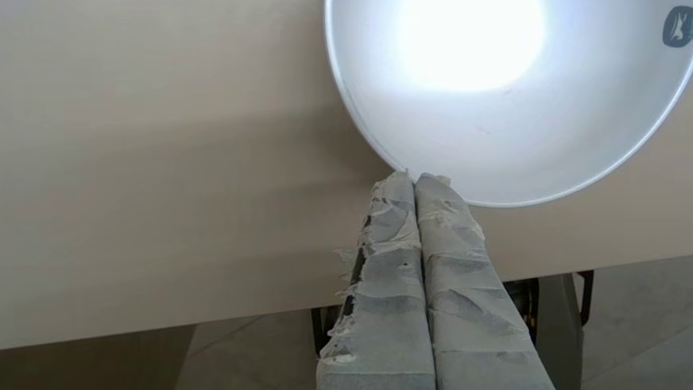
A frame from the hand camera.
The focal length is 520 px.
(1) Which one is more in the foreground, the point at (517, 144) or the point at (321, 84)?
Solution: the point at (517, 144)
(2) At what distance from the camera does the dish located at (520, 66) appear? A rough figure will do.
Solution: 0.19 meters
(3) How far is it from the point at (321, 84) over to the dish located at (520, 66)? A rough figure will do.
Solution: 0.08 meters
